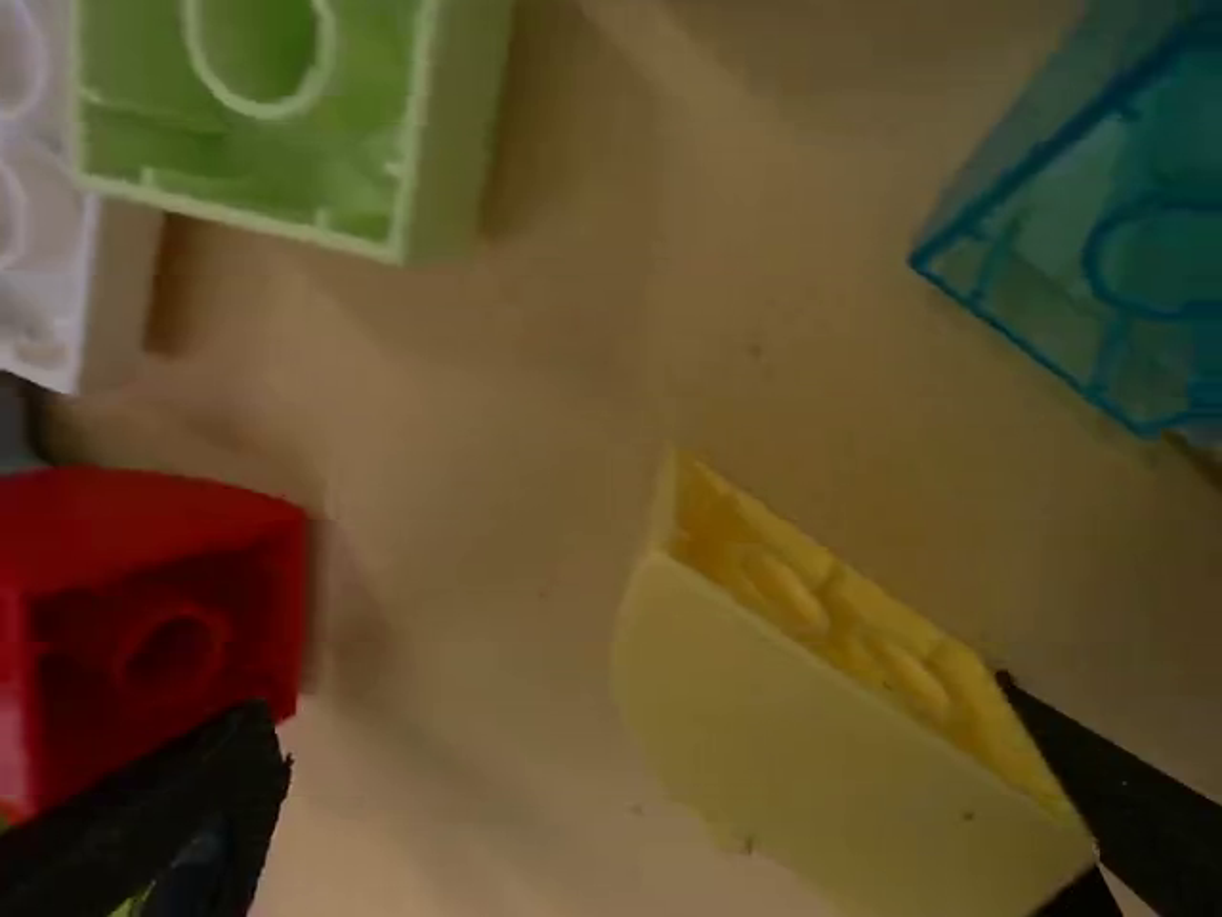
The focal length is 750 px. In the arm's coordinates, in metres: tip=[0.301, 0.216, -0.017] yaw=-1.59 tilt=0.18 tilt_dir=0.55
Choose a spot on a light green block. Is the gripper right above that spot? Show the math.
Light green block: at (287, 115)
Going straight down, the gripper lands at: (636, 697)
Gap right in the image: about -0.028 m
Gap up in the image: about 0.070 m
Image right, in the arm's axes = (cos(yaw), sin(yaw)) = (cos(-1.59), sin(-1.59)) = (-0.019, -1.000)
Image up, in the arm's axes = (-sin(yaw), cos(yaw)) = (1.000, -0.019)
Move = gap right * image right + gap up * image up = -0.028 * (-0.019, -1.000) + 0.070 * (1.000, -0.019) = (0.071, 0.027) m
Target = tip + move = (0.301, 0.216) + (0.071, 0.027) = (0.372, 0.243) m
Distance to move = sqrt(0.071^2 + 0.027^2) = 0.076 m
Lined up (within 0.02 m)? 0.076 >= 0.02, so no
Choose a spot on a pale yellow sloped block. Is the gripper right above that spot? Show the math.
Pale yellow sloped block: at (821, 734)
Going straight down, the gripper lands at: (636, 697)
Gap right in the image: about 0.020 m
Gap up in the image: about 0.017 m, ignoring height (the point only appears below the landing spot because of the viewpoint)
Image right, in the arm's axes = (cos(yaw), sin(yaw)) = (cos(-1.59), sin(-1.59)) = (-0.019, -1.000)
Image up, in the arm's axes = (-sin(yaw), cos(yaw)) = (1.000, -0.019)
Move = gap right * image right + gap up * image up = 0.020 * (-0.019, -1.000) + 0.017 * (1.000, -0.019) = (0.017, -0.020) m
Target = tip + move = (0.301, 0.216) + (0.017, -0.020) = (0.318, 0.196) m
Distance to move = sqrt(0.017^2 + (-0.020)^2) = 0.026 m
Lined up (within 0.02 m)? 0.026 >= 0.02, so no
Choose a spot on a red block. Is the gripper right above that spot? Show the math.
Red block: at (163, 633)
Going straight down, the gripper lands at: (636, 697)
Gap right in the image: about -0.055 m
Gap up in the image: about 0.016 m
Image right, in the arm's axes = (cos(yaw), sin(yaw)) = (cos(-1.59), sin(-1.59)) = (-0.019, -1.000)
Image up, in the arm's axes = (-sin(yaw), cos(yaw)) = (1.000, -0.019)
Move = gap right * image right + gap up * image up = -0.055 * (-0.019, -1.000) + 0.016 * (1.000, -0.019) = (0.017, 0.055) m
Target = tip + move = (0.301, 0.216) + (0.017, 0.055) = (0.318, 0.271) m
Distance to move = sqrt(0.017^2 + 0.055^2) = 0.058 m
Lined up (within 0.02 m)? 0.058 >= 0.02, so no
